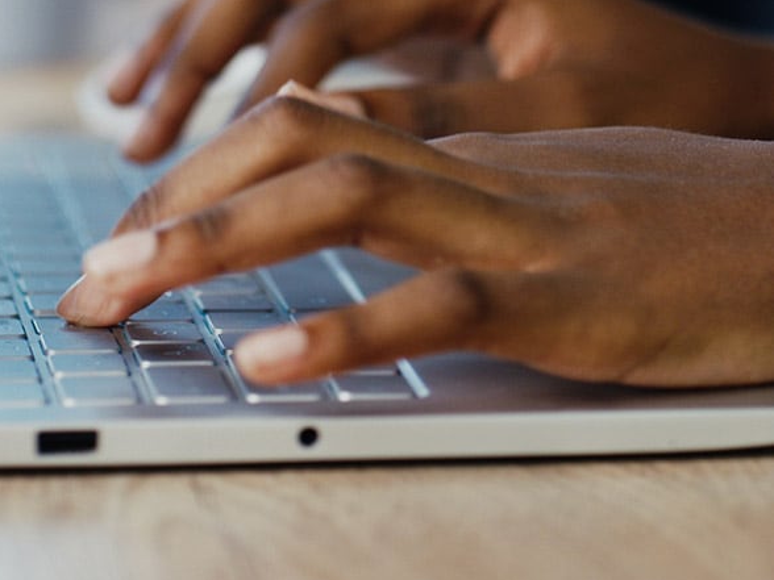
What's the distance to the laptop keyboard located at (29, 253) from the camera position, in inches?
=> 23 in
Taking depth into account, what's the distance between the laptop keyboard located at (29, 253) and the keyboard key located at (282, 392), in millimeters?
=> 95 mm
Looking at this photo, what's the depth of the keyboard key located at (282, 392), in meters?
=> 0.50 m
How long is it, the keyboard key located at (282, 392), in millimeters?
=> 15 mm
